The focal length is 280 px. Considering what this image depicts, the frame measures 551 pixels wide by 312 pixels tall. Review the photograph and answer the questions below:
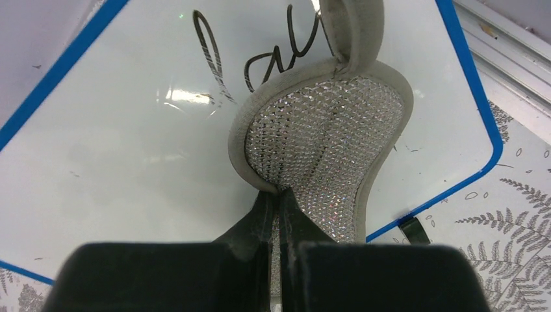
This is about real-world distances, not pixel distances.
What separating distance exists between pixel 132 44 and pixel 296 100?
0.252 feet

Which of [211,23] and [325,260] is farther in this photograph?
[211,23]

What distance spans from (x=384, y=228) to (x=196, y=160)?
0.463 ft

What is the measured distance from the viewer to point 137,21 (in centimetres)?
11.5

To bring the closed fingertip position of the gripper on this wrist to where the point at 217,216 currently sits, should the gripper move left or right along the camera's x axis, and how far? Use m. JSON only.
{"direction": "left", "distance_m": 0.039}

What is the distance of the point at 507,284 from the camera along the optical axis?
0.650 ft

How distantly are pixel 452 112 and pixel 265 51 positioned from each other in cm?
10.9

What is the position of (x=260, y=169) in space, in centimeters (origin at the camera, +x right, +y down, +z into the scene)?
(-0.7, 0.4, 12.0)

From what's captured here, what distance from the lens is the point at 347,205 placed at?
5.74 inches

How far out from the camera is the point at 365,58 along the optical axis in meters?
0.100

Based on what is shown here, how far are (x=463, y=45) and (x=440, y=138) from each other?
52 millimetres

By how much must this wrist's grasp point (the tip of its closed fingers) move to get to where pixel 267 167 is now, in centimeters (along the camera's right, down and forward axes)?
(-0.4, -1.5, -2.9)

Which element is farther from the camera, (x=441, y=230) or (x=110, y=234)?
(x=441, y=230)

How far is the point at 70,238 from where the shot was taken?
17.8 centimetres

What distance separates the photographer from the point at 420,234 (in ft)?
0.640

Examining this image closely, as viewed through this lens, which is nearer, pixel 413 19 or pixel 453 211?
pixel 413 19

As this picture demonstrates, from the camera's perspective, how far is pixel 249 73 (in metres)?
0.132

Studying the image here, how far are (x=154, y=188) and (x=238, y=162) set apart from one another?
7.6 centimetres

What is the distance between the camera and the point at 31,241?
0.175 m

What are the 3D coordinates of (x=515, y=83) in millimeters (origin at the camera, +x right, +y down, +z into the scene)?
(182, -58, 213)

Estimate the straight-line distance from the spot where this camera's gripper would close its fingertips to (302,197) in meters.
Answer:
0.018

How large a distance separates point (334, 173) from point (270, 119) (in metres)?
0.044

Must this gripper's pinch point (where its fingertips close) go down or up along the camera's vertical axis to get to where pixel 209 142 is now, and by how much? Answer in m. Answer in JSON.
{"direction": "up", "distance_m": 0.027}

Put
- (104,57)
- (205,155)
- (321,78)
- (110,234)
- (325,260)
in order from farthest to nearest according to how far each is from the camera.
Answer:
(110,234)
(205,155)
(104,57)
(321,78)
(325,260)

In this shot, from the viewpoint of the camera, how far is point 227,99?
0.455 ft

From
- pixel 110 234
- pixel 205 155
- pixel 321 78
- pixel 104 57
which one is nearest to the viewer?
pixel 321 78

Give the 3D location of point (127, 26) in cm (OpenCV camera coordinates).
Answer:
(-6.3, -5.5, 11.6)
